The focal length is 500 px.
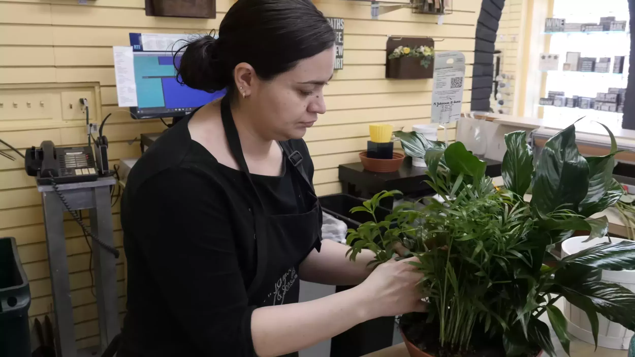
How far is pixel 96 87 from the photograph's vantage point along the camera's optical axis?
2430mm

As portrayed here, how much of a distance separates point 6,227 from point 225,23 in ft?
6.01

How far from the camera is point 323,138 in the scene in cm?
315

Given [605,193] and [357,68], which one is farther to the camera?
[357,68]

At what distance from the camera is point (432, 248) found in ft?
3.27

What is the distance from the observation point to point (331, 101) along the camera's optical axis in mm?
3125

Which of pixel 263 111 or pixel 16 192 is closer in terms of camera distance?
pixel 263 111

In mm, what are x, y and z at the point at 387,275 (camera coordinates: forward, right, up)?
(1085, 153, -213)

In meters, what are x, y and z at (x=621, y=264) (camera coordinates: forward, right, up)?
(0.85, 0.52, -0.15)

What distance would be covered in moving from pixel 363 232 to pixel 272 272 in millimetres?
316

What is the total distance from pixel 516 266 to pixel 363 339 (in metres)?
1.57

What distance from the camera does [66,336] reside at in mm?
2186

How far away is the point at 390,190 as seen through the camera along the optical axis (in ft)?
9.43

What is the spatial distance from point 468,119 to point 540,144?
0.74m

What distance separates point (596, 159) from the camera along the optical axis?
97 cm

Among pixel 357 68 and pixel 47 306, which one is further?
pixel 357 68

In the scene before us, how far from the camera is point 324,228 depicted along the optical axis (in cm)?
240

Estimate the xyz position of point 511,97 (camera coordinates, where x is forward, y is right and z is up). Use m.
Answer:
(6.60, 2.59, 1.08)

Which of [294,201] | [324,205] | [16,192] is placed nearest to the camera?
[294,201]

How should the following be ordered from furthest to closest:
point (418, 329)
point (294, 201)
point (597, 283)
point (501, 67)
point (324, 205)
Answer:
point (501, 67)
point (324, 205)
point (294, 201)
point (418, 329)
point (597, 283)

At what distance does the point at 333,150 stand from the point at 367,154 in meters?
0.22

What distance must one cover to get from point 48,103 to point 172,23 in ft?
2.36

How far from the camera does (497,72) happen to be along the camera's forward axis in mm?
6344
